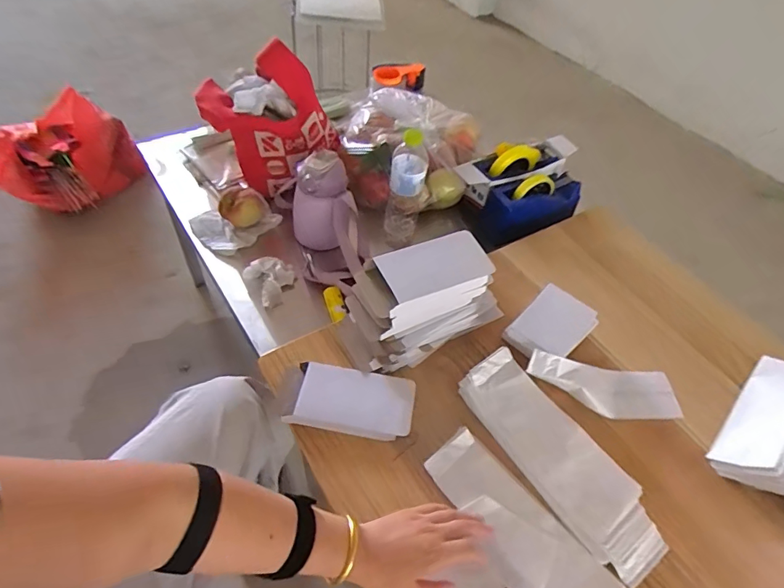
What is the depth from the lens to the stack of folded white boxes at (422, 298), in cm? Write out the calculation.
Opposite edges: (346, 345), (496, 301)
Real size parallel to the image plane ≈ 23.4 cm
Size in the image = √((496 - 346)² + (345 - 301)²) = 156 px
Focal length ≈ 470 px
Depth = focal length · real size / size in the image = 470 · 23.4 / 156 = 70.5 cm
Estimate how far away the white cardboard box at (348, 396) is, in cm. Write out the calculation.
Opposite edges: (282, 390), (412, 415)
Real size parallel to the image plane ≈ 18.3 cm
Size in the image = √((412 - 282)² + (415 - 390)²) = 132 px
Depth = focal length · real size / size in the image = 470 · 18.3 / 132 = 65.2 cm
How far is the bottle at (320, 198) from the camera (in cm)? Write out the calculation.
Opposite edges: (329, 150), (317, 251)
Real size parallel to the image plane ≈ 19.3 cm
Size in the image = √((329 - 317)² + (251 - 150)²) = 102 px
Depth = focal length · real size / size in the image = 470 · 19.3 / 102 = 88.9 cm
